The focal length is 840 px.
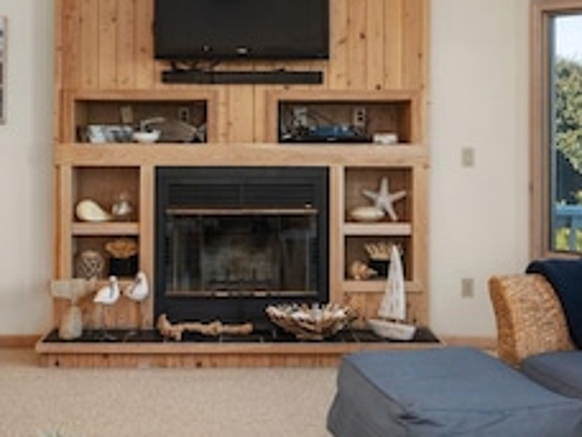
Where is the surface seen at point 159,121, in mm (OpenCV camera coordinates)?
(-798, -592, 4998)

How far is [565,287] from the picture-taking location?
3.42m

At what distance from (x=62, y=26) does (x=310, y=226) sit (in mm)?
1863

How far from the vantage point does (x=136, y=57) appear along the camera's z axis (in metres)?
4.85

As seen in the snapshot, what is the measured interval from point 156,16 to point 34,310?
6.34 ft

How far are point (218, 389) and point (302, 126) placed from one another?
5.36ft

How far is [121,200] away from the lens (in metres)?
5.09

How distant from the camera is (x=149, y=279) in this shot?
16.1ft

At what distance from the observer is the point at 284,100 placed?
16.4ft

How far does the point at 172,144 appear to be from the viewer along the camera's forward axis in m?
4.85

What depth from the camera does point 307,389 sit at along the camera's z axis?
4402 millimetres

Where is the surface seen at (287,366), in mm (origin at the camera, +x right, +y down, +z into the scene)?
(-32, 793, 4776)

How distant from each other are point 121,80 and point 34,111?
591 millimetres

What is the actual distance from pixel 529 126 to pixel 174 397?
8.56 ft

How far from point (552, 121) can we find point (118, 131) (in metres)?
2.59

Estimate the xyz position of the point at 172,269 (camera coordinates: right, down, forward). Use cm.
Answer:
(-71, 28, 498)

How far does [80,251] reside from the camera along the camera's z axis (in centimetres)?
507

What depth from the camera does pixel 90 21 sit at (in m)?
4.80
